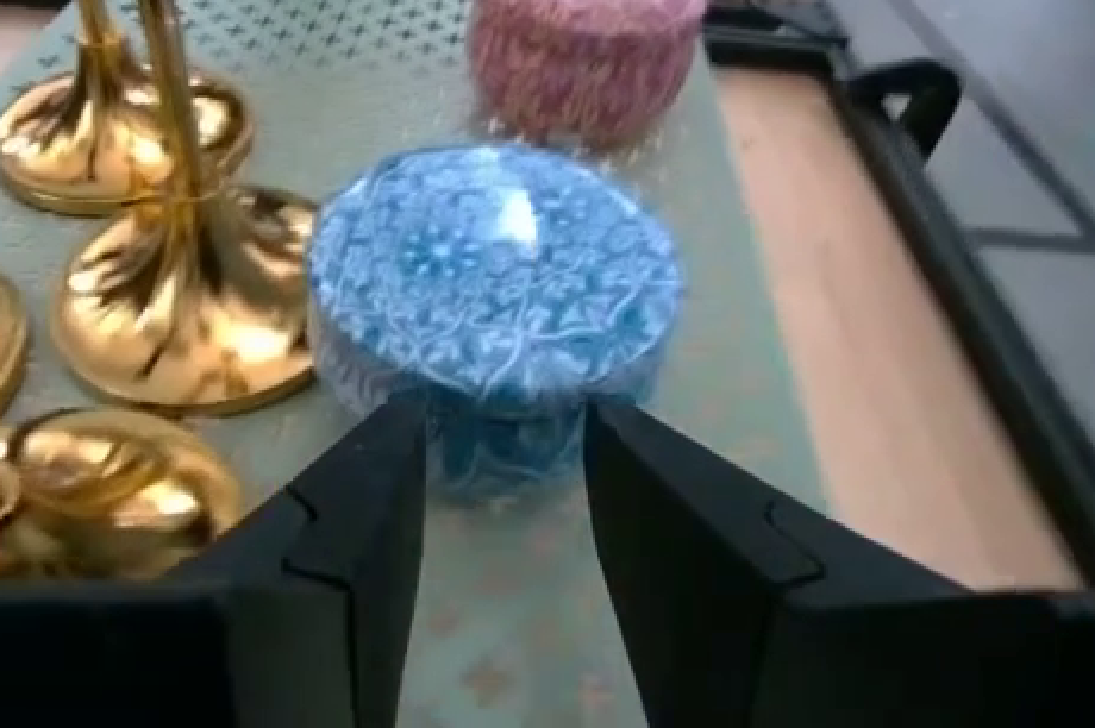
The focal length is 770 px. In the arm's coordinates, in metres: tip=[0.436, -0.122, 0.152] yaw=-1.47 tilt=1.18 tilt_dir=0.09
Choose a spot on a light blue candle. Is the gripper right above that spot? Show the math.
Light blue candle: at (493, 312)
Spot straight below the gripper: (515, 426)
Offset right in the picture ≈ -0.002 m
Offset up in the picture ≈ 0.018 m
Picture right, in the arm's axes = (cos(yaw), sin(yaw)) = (cos(-1.47), sin(-1.47)) = (0.101, -0.995)
Picture up, in the arm's axes = (-sin(yaw), cos(yaw)) = (0.995, 0.101)
Move = offset right * picture right + offset up * picture up = -0.002 * (0.101, -0.995) + 0.018 * (0.995, 0.101) = (0.018, 0.004) m
Goal = tip + move = (0.436, -0.122) + (0.018, 0.004) = (0.454, -0.118) m
Distance to move = sqrt(0.018^2 + 0.004^2) = 0.018 m
Lined up (within 0.02 m)? 0.018 < 0.02, so yes
